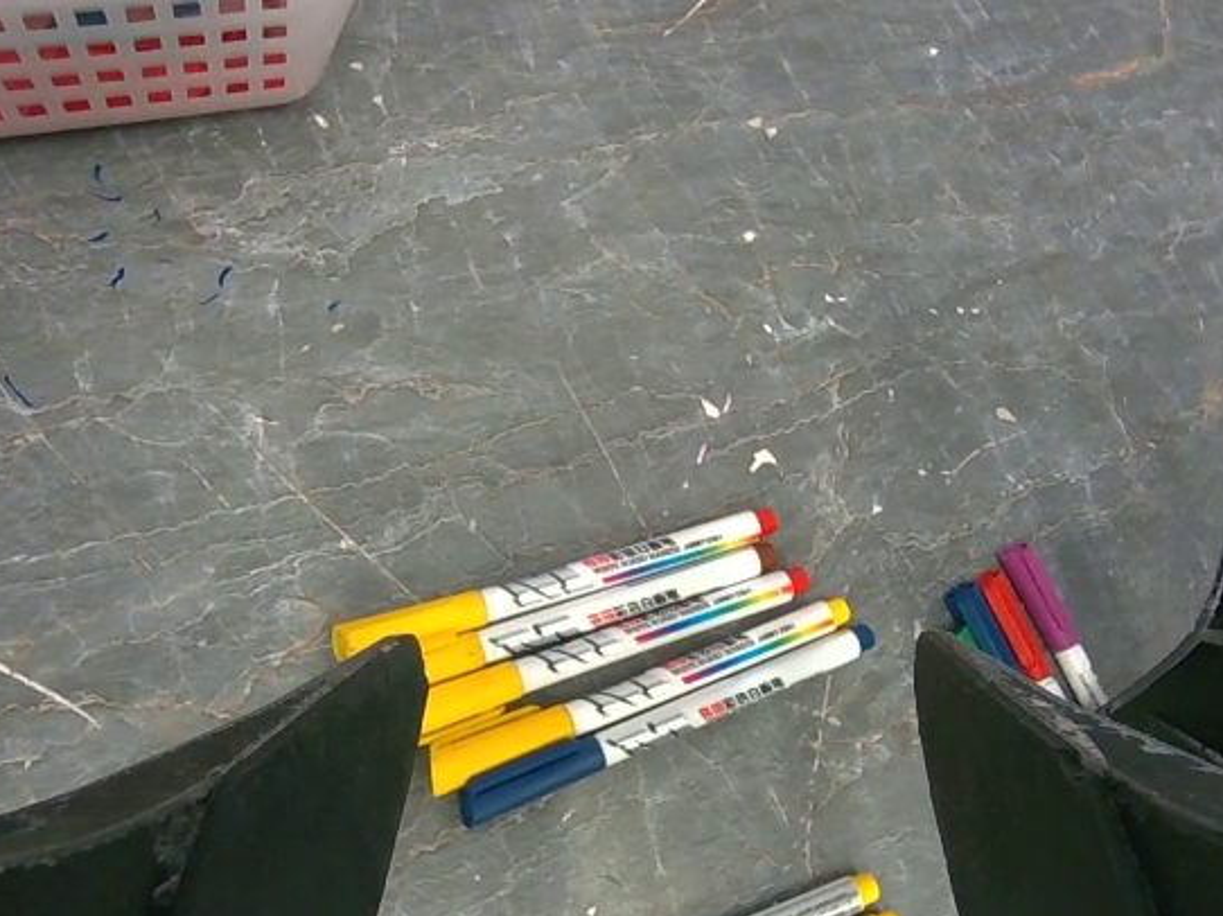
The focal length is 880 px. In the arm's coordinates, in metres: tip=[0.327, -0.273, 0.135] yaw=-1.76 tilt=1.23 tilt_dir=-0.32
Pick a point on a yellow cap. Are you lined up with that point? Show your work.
Yellow cap: pixel (463, 756)
Going straight down, the gripper lands at: (538, 728)
Error right in the picture: about -0.020 m
Error up in the picture: about -0.008 m
Picture right, in the arm's axes = (cos(yaw), sin(yaw)) = (cos(-1.76), sin(-1.76)) = (-0.188, -0.982)
Picture up, in the arm's axes = (-sin(yaw), cos(yaw)) = (0.982, -0.188)
Move = error right * picture right + error up * picture up = -0.020 * (-0.188, -0.982) + (-0.008) * (0.982, -0.188) = (-0.004, 0.021) m
New position = tip + move = (0.327, -0.273) + (-0.004, 0.021) = (0.323, -0.252) m
Distance to move = sqrt((-0.004)^2 + 0.021^2) = 0.021 m
Lined up (within 0.02 m)? 0.021 >= 0.02, so no
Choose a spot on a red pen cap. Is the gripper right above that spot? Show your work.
Red pen cap: pixel (993, 580)
Going straight down, the gripper lands at: (538, 728)
Error right in the picture: about 0.158 m
Error up in the picture: about 0.056 m
Picture right, in the arm's axes = (cos(yaw), sin(yaw)) = (cos(-1.76), sin(-1.76)) = (-0.188, -0.982)
Picture up, in the arm's axes = (-sin(yaw), cos(yaw)) = (0.982, -0.188)
Move = error right * picture right + error up * picture up = 0.158 * (-0.188, -0.982) + 0.056 * (0.982, -0.188) = (0.025, -0.166) m
New position = tip + move = (0.327, -0.273) + (0.025, -0.166) = (0.352, -0.439) m
Distance to move = sqrt(0.025^2 + (-0.166)^2) = 0.168 m
Lined up (within 0.02 m)? 0.168 >= 0.02, so no
